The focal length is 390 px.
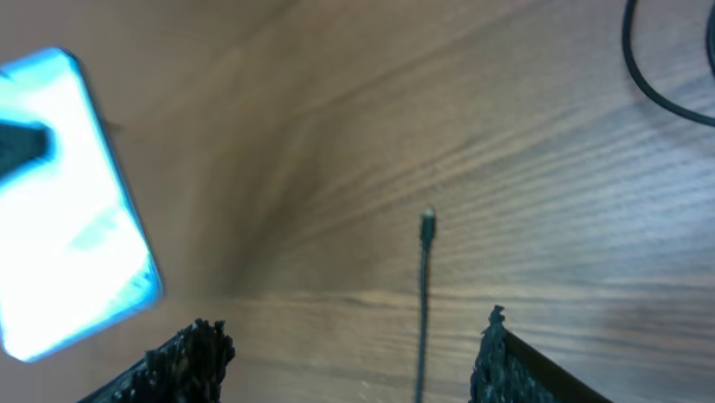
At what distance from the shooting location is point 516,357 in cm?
7.6

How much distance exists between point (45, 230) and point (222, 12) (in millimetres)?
430

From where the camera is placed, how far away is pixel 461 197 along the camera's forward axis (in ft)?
1.05

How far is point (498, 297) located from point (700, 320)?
0.375 feet

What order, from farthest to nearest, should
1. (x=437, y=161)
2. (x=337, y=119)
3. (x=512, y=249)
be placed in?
1. (x=337, y=119)
2. (x=437, y=161)
3. (x=512, y=249)

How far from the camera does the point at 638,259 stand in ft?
0.79

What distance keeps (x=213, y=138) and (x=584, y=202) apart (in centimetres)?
50.9

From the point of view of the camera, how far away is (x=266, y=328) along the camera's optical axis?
0.45 meters

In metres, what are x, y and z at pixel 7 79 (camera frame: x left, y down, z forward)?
(0.198, -0.069, 0.215)

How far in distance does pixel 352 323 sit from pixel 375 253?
0.07 meters

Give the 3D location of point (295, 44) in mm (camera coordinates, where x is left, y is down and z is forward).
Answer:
(80, -200, 490)

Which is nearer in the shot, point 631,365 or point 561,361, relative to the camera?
point 631,365

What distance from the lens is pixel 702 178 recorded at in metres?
0.23

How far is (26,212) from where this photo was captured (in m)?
0.20

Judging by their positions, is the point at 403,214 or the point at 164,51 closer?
the point at 403,214

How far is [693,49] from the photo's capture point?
237 millimetres

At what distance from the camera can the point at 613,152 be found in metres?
0.26

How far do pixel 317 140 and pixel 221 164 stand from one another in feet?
0.66

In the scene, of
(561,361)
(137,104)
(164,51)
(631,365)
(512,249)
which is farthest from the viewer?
(137,104)

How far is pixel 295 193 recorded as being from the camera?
45.2 cm

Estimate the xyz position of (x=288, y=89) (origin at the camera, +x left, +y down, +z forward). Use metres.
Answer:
(0.088, -0.141, 0.486)

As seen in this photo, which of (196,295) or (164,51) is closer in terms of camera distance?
(196,295)

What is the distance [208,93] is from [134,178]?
0.943ft
